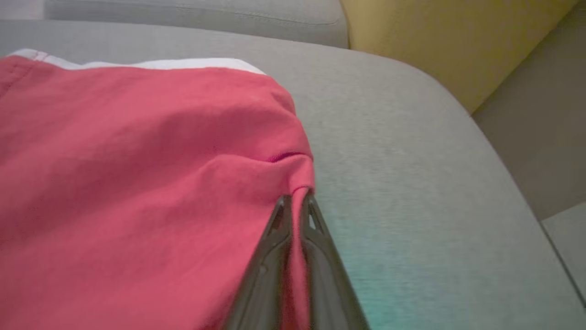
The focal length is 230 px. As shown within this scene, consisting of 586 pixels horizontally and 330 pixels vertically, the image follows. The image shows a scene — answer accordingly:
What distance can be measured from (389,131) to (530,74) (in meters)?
0.453

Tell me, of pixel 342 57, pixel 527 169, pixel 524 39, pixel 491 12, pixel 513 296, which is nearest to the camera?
pixel 513 296

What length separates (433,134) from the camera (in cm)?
21.5

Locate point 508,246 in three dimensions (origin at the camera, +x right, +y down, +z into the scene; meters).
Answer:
(0.157, 0.046, 0.158)

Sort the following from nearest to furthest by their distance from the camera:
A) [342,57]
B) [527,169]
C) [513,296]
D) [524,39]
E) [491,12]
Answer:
1. [513,296]
2. [342,57]
3. [491,12]
4. [524,39]
5. [527,169]

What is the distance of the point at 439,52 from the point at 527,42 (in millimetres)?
156

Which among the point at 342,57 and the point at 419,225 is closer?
the point at 419,225

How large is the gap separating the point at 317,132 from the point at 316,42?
1.085ft

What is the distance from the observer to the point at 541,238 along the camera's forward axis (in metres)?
0.173

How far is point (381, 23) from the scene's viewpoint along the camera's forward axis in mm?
386

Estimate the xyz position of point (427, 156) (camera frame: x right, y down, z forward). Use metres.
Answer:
(0.115, -0.022, 0.192)

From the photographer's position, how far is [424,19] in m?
0.346

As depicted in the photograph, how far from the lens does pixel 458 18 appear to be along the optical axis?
33.8 centimetres

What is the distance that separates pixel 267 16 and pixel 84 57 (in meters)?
0.304

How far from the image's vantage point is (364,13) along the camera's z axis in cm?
41.7

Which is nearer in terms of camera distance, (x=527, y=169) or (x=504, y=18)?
(x=504, y=18)

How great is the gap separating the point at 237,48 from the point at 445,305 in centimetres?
28.5

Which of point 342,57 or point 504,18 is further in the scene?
point 504,18

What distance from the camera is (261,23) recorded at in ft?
1.279

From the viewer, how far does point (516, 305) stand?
134 mm

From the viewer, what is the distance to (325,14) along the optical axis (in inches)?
16.91

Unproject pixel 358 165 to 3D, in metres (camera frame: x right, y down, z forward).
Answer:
(0.049, -0.013, 0.169)

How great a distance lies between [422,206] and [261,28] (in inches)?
15.74
